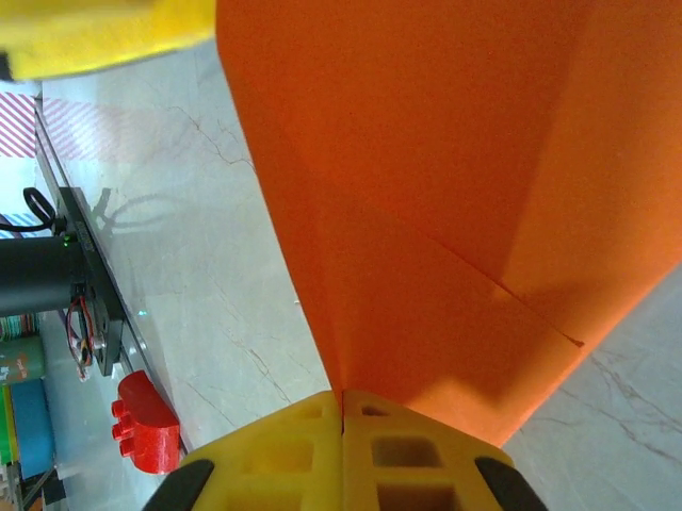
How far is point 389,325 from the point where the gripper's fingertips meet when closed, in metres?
0.023

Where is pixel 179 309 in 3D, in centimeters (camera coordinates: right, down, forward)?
(-8.0, 2.7, 21.2)

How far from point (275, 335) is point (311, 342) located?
0.067ft

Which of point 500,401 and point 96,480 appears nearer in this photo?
point 500,401

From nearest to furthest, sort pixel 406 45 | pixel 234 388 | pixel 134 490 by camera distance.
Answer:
pixel 406 45
pixel 234 388
pixel 134 490

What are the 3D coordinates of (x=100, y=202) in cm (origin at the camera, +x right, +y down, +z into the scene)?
(-17.9, -4.1, 31.7)

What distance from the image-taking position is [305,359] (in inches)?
5.22

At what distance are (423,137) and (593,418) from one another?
0.061 m

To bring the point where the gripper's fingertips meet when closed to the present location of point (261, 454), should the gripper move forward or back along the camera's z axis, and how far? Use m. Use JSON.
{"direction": "back", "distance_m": 0.022}

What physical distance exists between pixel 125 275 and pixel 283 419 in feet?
0.808

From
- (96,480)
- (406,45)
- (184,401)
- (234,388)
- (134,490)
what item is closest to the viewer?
(406,45)

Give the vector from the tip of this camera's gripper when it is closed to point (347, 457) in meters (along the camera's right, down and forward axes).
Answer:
(0.000, -0.004, -0.029)

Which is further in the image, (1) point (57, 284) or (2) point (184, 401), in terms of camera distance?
(1) point (57, 284)

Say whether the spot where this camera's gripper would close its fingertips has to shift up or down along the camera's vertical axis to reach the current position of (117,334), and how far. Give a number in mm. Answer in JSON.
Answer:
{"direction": "down", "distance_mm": 22}

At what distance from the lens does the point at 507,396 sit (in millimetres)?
80

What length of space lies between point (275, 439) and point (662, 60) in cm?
8.3

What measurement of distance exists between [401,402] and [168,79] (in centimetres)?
18.0

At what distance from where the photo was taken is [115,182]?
0.280 metres

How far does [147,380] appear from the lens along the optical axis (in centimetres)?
26.3

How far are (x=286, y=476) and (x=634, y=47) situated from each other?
0.080 m

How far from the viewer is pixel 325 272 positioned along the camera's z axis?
11.1 centimetres

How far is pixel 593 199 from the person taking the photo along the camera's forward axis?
6.6cm

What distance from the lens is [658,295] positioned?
62 millimetres

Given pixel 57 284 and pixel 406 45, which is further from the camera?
pixel 57 284

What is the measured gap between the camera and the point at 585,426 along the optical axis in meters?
0.072

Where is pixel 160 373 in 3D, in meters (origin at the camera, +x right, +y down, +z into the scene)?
(-0.103, 0.068, 0.244)

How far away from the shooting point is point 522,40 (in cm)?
7.1
